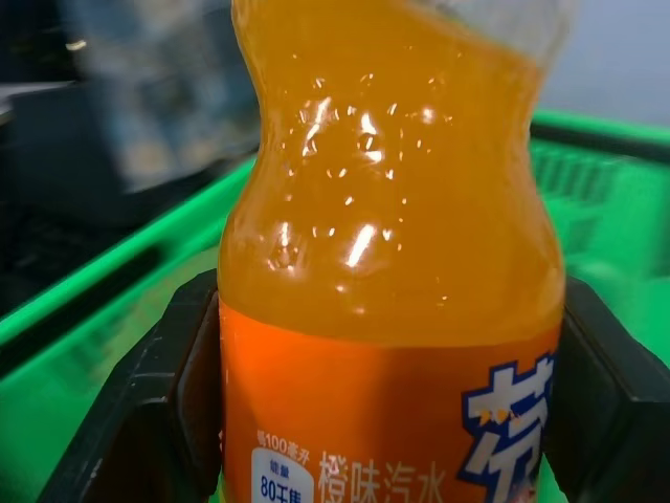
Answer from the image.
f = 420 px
Along the viewing direction, how far away is the orange-drink bottle near 393,241?
Answer: 59 mm.
closest to cam between the spot at 602,208 and the spot at 343,424?
Answer: The spot at 343,424.
Tell me if the spot at 516,344 is beyond 80 mm from the camera. (Y/N)
Answer: N.
